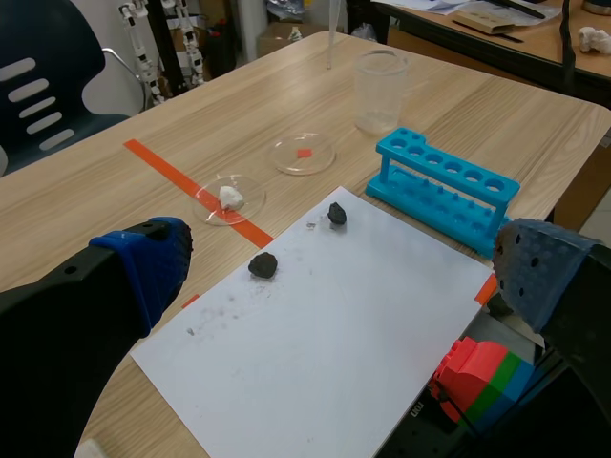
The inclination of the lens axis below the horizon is 46 degrees.
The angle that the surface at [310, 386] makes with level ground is 1 degree.
